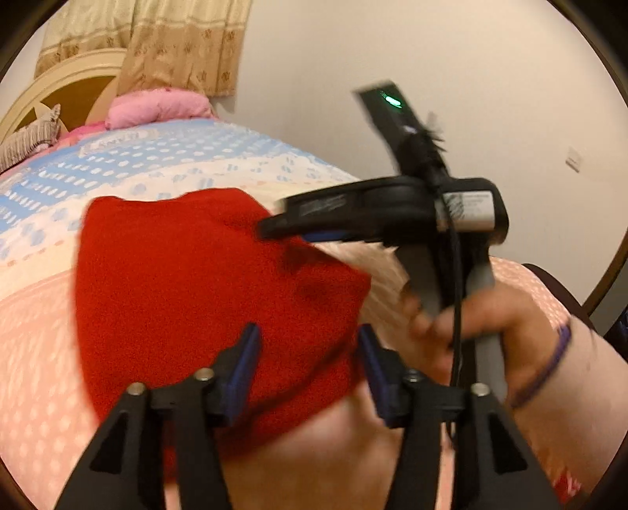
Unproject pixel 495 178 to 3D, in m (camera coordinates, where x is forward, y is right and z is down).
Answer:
(0.796, 0.875, -0.416)

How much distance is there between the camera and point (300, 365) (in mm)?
132

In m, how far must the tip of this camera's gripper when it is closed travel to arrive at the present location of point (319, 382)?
0.038

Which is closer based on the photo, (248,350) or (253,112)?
(248,350)

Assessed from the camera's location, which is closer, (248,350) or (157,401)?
(157,401)

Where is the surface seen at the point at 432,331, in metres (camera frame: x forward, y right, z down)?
(0.126, 0.075, 0.038)

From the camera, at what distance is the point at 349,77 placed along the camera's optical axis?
1161 millimetres

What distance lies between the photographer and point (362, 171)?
1.391m

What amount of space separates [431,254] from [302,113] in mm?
1869

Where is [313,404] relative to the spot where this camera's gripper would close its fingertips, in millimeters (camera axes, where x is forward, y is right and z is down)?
(1, 5, 49)

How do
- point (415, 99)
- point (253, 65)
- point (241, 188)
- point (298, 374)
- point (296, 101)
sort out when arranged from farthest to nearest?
point (296, 101) → point (253, 65) → point (415, 99) → point (241, 188) → point (298, 374)

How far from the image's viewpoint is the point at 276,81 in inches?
59.01

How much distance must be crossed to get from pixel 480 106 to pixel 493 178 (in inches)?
14.01

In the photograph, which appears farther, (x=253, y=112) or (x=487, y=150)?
(x=253, y=112)

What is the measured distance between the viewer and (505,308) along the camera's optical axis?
101mm

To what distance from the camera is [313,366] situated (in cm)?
13.6

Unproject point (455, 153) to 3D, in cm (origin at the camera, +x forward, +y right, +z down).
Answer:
(91.3, 73.2, -56.0)

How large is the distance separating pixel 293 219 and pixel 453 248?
0.283 feet

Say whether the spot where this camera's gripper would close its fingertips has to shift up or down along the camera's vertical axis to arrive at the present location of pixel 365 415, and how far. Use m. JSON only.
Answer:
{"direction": "down", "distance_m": 0.061}

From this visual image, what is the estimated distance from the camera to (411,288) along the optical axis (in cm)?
13.6

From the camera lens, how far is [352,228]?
0.118 metres

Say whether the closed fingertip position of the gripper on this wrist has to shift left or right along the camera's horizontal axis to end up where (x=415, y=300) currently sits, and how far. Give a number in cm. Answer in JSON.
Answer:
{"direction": "right", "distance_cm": 6.6}

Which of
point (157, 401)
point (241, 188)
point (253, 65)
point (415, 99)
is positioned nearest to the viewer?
point (157, 401)

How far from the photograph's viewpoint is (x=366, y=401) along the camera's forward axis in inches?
5.52

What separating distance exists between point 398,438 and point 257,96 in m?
2.065

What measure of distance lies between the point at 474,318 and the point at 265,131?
2.095 m

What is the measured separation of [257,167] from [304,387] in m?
0.426
